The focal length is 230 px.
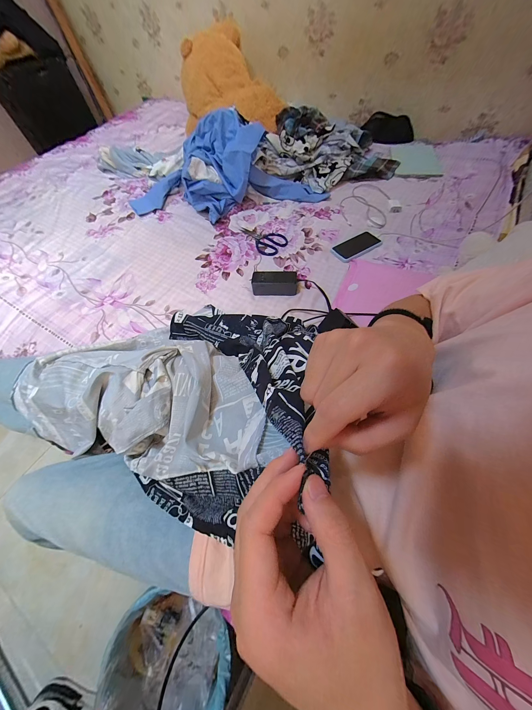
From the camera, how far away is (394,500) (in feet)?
0.727

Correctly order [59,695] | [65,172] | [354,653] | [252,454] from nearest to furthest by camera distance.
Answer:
1. [354,653]
2. [252,454]
3. [59,695]
4. [65,172]

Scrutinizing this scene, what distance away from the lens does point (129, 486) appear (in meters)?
0.364

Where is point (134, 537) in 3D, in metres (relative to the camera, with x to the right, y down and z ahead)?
(-0.179, 0.249, 0.316)

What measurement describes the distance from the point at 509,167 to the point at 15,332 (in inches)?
70.28

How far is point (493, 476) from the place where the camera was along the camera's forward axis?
0.178 m

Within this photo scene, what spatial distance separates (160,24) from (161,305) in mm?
1637

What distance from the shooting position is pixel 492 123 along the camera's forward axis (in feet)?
3.241

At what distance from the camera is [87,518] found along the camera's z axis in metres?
0.352

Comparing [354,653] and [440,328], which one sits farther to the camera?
[440,328]

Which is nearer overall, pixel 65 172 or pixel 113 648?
pixel 113 648

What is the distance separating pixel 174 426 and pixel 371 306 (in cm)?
51.5

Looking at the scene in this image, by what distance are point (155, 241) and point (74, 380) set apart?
0.613 metres

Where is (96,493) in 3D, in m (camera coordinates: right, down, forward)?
(-0.271, 0.220, 0.370)

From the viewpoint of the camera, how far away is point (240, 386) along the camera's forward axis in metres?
0.376

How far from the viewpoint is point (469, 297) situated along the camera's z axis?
0.291 meters

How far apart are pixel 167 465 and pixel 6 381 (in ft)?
1.669

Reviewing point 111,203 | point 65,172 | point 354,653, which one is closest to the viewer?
point 354,653

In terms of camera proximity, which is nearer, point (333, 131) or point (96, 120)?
point (333, 131)

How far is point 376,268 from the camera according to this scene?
69.5 cm

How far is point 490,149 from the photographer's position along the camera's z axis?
3.226 feet

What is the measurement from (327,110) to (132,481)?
1971 millimetres

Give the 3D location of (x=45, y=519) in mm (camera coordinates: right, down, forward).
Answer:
(-356, 266, 376)
